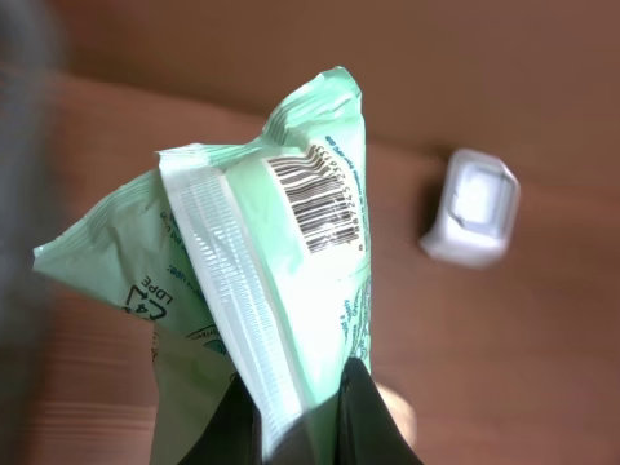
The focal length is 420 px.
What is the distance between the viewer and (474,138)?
61.3cm

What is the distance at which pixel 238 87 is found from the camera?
1.786 ft

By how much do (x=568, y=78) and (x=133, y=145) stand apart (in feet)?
1.713

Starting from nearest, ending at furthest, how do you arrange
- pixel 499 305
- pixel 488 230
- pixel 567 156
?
1. pixel 488 230
2. pixel 499 305
3. pixel 567 156

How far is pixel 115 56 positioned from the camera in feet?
1.665

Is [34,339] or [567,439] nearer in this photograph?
[34,339]

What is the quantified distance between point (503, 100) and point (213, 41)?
0.362m

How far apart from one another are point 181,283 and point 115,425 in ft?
1.390

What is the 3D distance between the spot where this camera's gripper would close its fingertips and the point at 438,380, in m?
0.499

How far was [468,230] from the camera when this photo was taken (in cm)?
54.1

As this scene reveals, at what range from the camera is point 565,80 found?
0.495m

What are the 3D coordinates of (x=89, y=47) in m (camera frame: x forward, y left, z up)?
(0.497, 0.268, 0.225)

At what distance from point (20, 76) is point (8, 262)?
237 mm

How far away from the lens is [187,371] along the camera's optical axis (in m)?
0.099

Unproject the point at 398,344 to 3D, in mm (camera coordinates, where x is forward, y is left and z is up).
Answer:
(537, -112, -142)

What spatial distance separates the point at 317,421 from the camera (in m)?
0.069

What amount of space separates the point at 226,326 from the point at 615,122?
65.8cm

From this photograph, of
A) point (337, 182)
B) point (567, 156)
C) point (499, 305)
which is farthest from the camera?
point (567, 156)

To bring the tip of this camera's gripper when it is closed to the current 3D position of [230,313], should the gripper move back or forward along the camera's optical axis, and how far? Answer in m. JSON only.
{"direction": "back", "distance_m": 0.024}

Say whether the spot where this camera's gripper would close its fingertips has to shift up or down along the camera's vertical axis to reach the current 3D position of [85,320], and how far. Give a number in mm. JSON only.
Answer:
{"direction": "down", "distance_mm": 61}

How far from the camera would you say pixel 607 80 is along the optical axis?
1.612 ft

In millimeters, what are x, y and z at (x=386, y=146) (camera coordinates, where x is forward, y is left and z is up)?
(624, -113, 127)

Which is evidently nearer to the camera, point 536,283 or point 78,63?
point 78,63

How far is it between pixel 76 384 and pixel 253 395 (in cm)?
43.8

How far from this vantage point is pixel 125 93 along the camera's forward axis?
528 mm

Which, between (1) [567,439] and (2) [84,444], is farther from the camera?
(1) [567,439]

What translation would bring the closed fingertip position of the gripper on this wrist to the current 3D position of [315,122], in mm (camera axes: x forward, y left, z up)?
(2, -6, 59)
